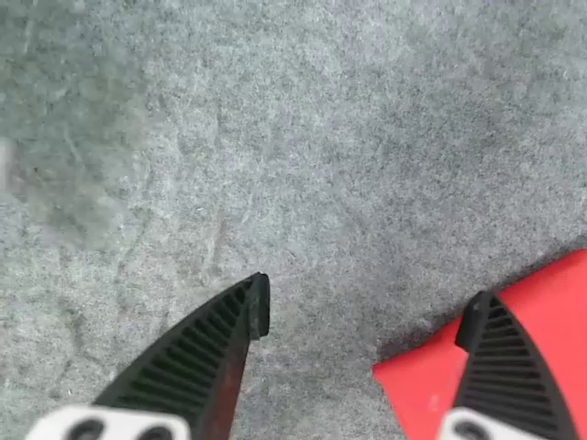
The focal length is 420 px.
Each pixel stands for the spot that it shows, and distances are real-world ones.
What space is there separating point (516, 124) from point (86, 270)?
0.24 meters

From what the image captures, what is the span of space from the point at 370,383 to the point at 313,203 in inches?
4.87

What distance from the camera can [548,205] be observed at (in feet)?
0.77

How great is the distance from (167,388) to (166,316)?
162 mm

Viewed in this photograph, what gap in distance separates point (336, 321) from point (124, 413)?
185mm

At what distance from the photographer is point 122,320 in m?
0.24

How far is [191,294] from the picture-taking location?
0.24 metres

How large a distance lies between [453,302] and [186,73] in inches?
7.77

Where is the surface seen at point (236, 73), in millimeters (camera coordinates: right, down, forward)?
(-26, -70, 205)

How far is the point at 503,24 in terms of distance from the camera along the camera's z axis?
208mm

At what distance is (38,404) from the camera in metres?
0.25

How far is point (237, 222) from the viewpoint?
0.740ft

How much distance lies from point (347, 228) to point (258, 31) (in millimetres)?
111

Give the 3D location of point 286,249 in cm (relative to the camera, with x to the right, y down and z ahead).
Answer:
(-0.1, 1.9, 23.2)

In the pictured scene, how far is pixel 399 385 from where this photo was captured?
0.21 metres

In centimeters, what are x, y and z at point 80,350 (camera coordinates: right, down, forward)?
(-12.0, 7.8, 24.1)

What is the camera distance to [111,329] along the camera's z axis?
239 mm

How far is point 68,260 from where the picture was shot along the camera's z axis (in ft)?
0.74
